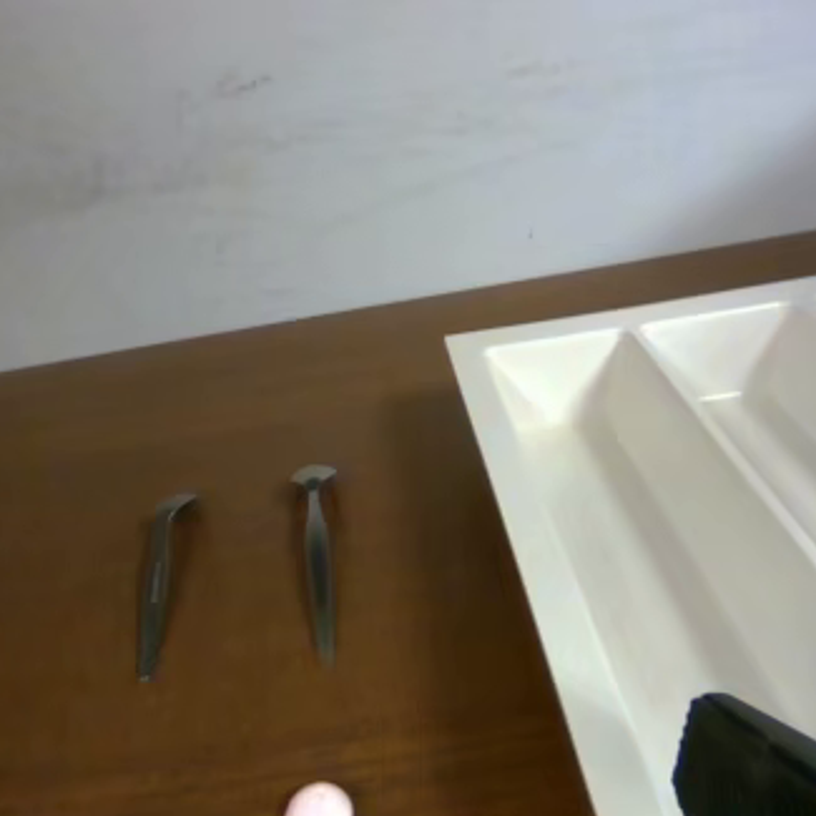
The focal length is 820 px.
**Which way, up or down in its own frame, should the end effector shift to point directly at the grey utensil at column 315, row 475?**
Move down.

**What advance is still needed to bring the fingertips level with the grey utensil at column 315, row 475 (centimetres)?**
I'd say 31.1 centimetres.

